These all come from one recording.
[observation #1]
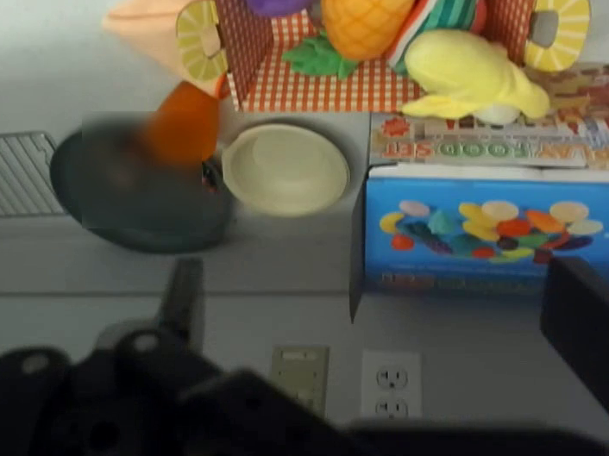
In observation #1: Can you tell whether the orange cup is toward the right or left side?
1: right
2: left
2
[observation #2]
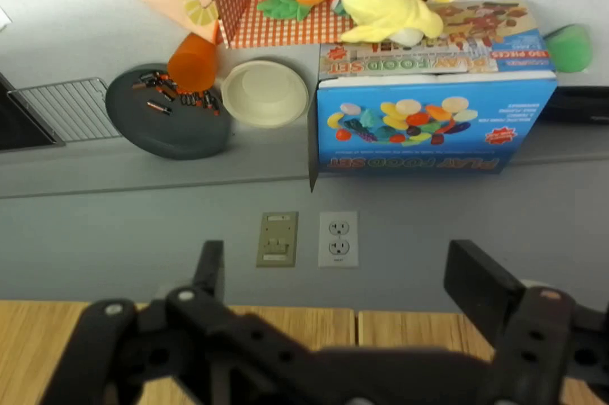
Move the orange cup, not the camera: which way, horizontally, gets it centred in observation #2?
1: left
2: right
2
